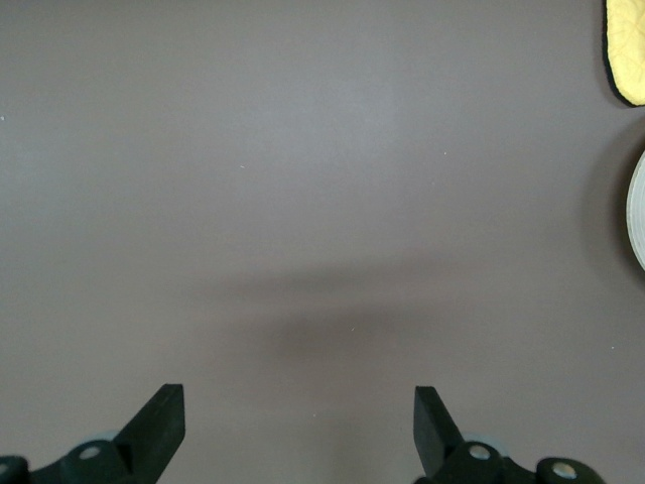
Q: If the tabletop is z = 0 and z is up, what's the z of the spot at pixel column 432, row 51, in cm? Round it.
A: 0 cm.
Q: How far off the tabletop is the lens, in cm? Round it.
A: 55 cm.
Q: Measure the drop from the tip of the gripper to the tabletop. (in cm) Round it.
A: 40 cm.
